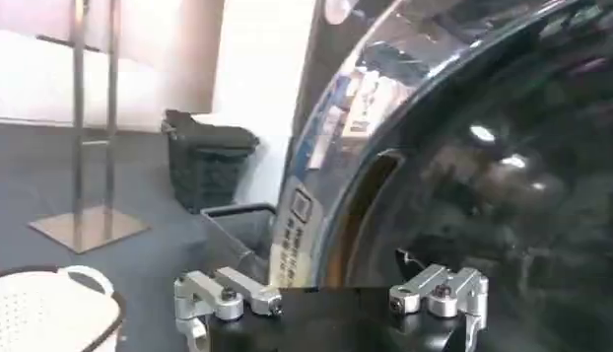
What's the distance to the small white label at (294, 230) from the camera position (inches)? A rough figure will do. 10
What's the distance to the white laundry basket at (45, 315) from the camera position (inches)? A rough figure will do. 25
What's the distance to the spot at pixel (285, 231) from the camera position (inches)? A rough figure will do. 10
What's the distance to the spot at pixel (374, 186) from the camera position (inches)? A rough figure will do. 9
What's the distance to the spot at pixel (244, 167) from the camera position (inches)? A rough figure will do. 68
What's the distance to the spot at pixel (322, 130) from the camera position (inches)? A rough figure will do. 9
